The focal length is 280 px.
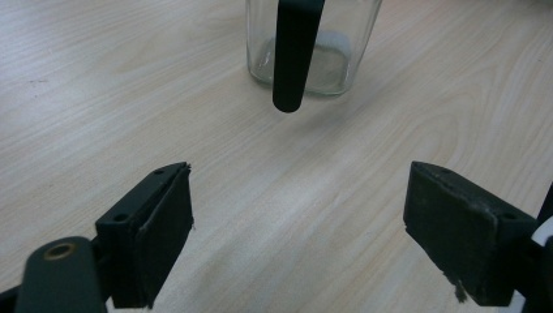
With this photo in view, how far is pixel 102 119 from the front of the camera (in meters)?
0.167

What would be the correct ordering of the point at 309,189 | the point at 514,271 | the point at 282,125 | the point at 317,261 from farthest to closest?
the point at 282,125
the point at 309,189
the point at 317,261
the point at 514,271

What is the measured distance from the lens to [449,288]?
123mm

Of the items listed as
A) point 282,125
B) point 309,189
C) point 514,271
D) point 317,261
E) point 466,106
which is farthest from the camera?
point 466,106

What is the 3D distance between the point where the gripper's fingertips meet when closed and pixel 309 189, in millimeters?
37

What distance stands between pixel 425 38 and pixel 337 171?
17.4 cm

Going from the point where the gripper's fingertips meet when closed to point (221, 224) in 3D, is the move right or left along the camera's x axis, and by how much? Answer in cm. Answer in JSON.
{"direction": "left", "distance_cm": 3.6}

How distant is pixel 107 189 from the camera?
0.140 metres

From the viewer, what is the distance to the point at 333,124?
0.177m

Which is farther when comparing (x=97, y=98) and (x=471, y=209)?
(x=97, y=98)

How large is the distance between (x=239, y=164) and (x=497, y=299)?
4.64 inches

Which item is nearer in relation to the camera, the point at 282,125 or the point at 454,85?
the point at 282,125

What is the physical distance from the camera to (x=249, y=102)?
184mm

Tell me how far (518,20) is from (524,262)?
329 millimetres

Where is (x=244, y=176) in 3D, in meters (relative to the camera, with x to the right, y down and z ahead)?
(-0.017, 0.011, 0.150)

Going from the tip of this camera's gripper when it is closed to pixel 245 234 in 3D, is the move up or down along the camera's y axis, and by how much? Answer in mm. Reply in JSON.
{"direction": "down", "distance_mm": 29}

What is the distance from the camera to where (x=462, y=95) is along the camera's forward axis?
0.666ft

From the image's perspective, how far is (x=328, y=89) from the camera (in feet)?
0.613

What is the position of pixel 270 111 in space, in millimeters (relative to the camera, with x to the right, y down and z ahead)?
(-4, -29, 180)

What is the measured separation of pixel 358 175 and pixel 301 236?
48 millimetres

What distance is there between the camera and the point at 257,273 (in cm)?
12.2

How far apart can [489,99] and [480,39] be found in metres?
0.086

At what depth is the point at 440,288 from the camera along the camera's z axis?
4.84 inches

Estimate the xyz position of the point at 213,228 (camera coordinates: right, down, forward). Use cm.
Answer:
(-3.0, 3.4, 13.2)

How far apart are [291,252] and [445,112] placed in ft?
0.474

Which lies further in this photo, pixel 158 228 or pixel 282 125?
pixel 282 125

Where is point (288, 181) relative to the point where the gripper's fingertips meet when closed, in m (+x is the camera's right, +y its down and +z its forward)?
(-0.003, 0.006, 0.037)
